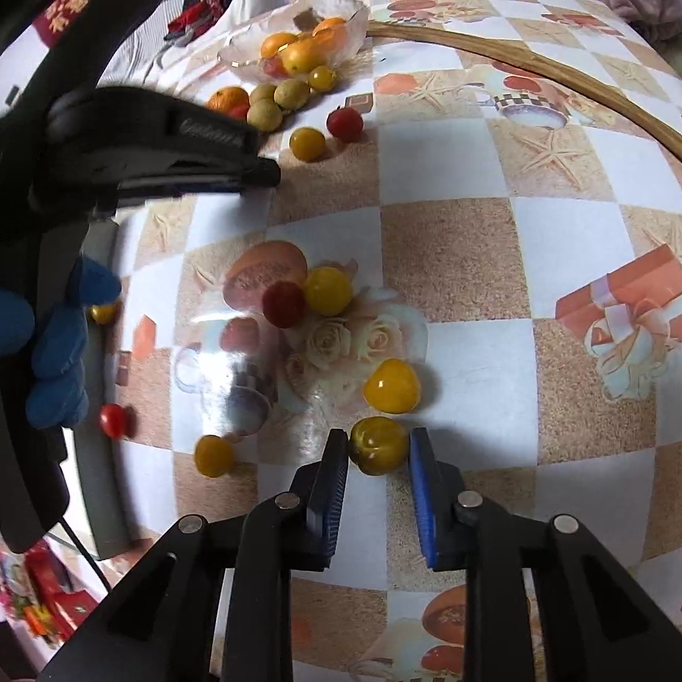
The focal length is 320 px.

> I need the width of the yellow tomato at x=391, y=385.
It measures about 2.2 cm.
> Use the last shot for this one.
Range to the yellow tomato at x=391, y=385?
Looks like 12.1 cm.
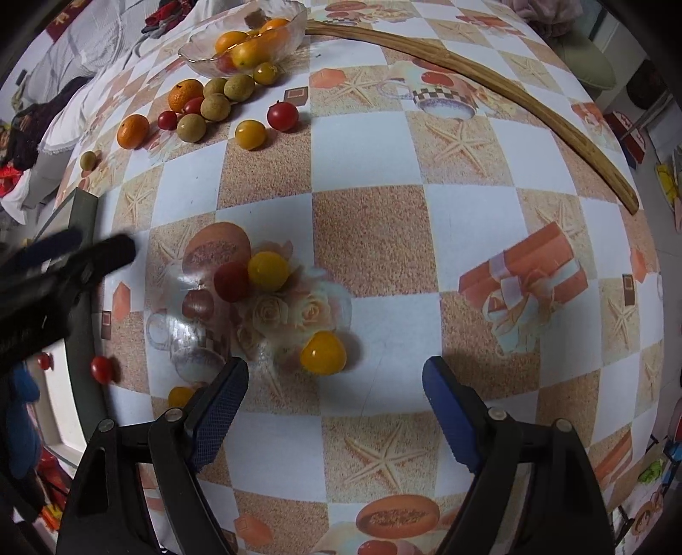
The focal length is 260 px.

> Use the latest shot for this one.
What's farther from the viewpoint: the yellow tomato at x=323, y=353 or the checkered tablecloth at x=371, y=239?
That's the checkered tablecloth.
